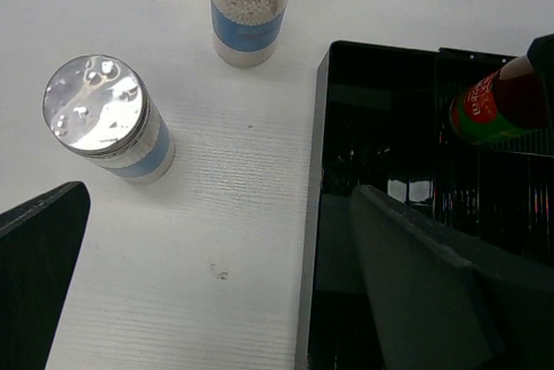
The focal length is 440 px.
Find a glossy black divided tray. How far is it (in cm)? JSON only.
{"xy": [523, 194], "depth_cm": 38.0}
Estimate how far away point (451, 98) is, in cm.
38.5
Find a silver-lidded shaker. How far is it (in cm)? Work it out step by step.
Position in the image: (100, 111)
Edges: (90, 160), (135, 73)
Apparent span = √((135 − 90)² + (160 − 73)²) = 98 px
Real span ≈ 5.5 cm
Depth = focal length × real span ÷ apparent span = 440 × 5.5 ÷ 98 = 24.7 cm
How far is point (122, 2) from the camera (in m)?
0.418
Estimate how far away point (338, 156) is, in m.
0.392
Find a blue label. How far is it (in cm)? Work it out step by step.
Position in the image: (241, 38)
Edges: (213, 25), (278, 32)
Apparent span = √((278 − 213)² + (32 − 25)²) = 65 px
Real span ≈ 5.2 cm
Depth = focal length × real span ÷ apparent span = 440 × 5.2 ÷ 65 = 35.2 cm
